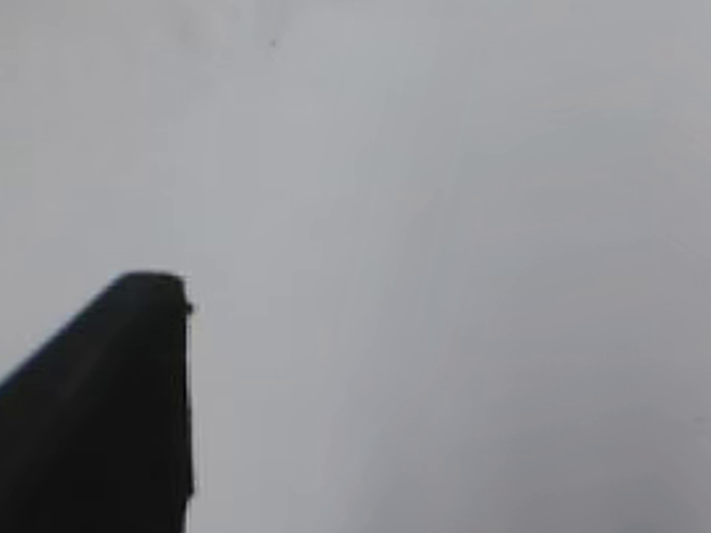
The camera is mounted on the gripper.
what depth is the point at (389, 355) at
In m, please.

approx. 0.381 metres

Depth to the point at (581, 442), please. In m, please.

approx. 0.367 metres

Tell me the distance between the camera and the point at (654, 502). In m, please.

approx. 0.359 metres

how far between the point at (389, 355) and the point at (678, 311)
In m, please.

approx. 0.088 metres

